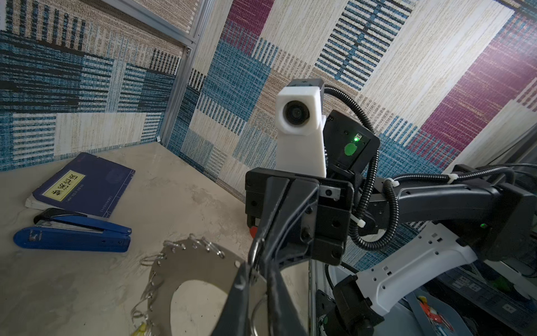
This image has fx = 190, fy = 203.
Input: teleop check: sideways distance from claw to the blue stapler at 73,235 in m?
Output: 0.319 metres to the left
Input: Measured only along the gripper's pointing direction, how far away from the fingertips is the blue stapler at 73,235 in m?
Output: 0.182 metres
